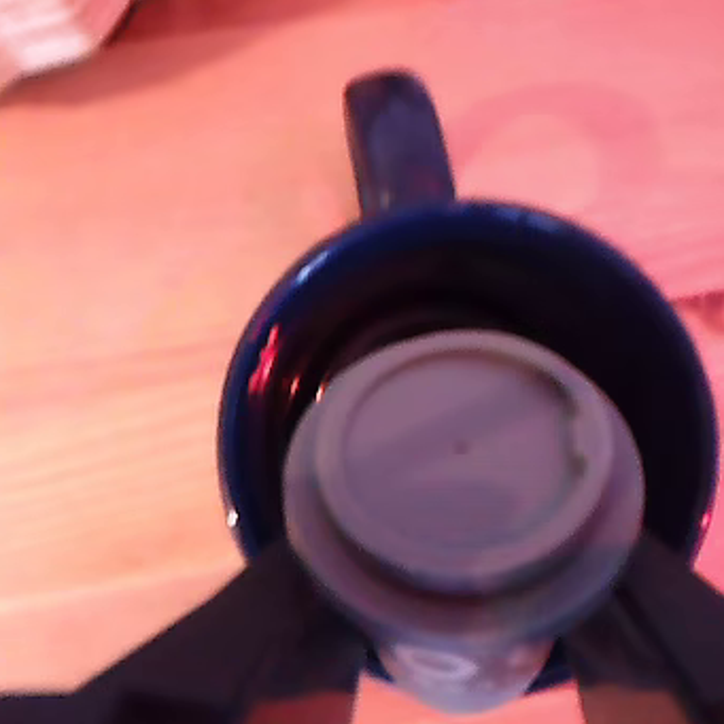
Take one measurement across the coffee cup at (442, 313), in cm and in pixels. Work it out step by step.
Actual span ≈ 7.1 cm
Opposite edges: (254, 312), (677, 316)
Span in pixels = √((677 - 254)² + (316 - 312)²) = 423 px
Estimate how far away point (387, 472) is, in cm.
9.0
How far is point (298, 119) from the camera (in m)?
0.262
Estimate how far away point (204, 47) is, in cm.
26.4
